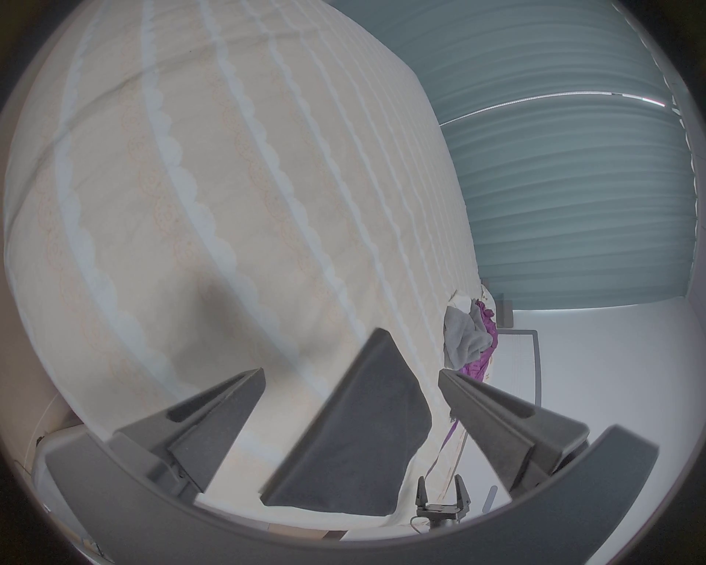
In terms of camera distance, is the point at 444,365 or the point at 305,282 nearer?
the point at 305,282

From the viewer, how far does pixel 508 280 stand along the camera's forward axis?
1371 mm

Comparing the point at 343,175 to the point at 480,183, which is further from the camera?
the point at 480,183

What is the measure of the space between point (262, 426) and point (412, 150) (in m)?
0.556

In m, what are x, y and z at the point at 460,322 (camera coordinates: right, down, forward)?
(0.289, 0.103, 0.465)

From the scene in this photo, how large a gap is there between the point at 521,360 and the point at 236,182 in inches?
67.38

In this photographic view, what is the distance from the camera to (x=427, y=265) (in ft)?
1.262

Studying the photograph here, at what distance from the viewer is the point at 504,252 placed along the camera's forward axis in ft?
4.190

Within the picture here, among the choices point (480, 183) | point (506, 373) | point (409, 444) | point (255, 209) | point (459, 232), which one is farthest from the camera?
point (480, 183)

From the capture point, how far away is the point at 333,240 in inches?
7.53

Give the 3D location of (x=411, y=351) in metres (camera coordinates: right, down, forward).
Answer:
(0.101, 0.116, 0.310)

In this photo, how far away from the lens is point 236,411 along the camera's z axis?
2.68 inches

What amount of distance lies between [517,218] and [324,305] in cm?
161.8

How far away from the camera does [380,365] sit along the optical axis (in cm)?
21.7

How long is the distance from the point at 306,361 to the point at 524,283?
6.216ft

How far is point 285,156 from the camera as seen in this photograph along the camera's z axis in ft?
0.492

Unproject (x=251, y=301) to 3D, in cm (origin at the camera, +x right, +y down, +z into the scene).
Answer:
(-7.3, 1.3, 12.8)

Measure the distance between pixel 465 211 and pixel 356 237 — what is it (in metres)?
1.121

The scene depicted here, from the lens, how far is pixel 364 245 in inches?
8.94

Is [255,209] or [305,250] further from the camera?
[305,250]

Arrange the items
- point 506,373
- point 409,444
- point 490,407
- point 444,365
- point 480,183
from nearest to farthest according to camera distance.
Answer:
point 490,407, point 409,444, point 444,365, point 506,373, point 480,183

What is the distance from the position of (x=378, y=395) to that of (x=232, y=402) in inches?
7.30

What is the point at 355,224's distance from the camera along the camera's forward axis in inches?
8.55
